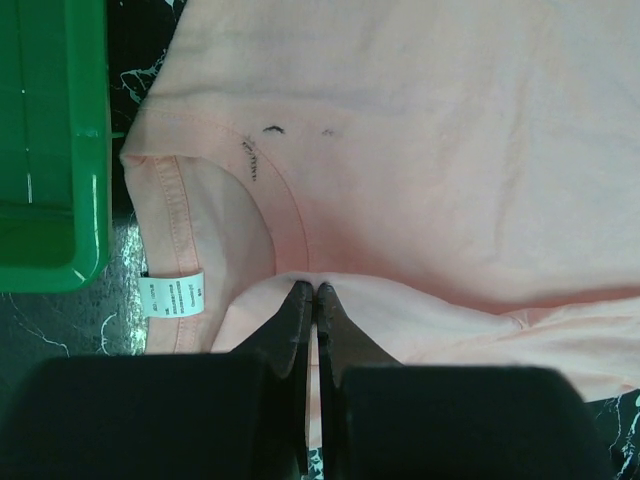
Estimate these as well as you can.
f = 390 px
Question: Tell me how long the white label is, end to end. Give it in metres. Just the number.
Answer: 0.034

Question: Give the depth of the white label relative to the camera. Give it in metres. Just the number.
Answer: 0.223

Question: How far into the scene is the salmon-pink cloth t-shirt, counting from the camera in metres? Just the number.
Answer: 0.248

